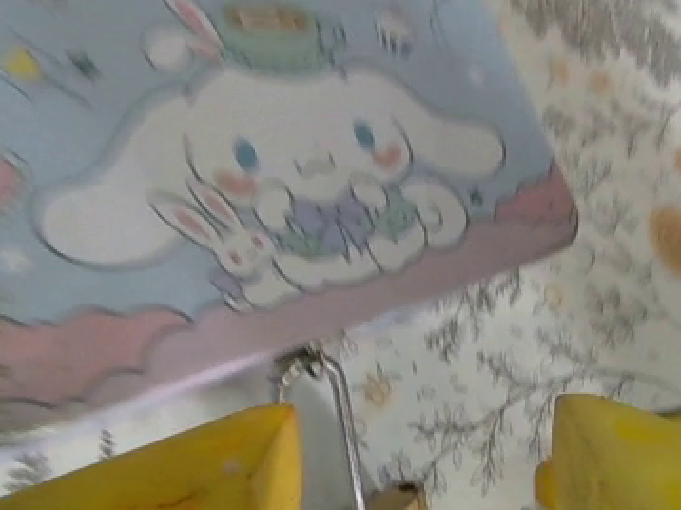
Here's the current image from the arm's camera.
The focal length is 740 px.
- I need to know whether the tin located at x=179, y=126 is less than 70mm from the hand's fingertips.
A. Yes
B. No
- B
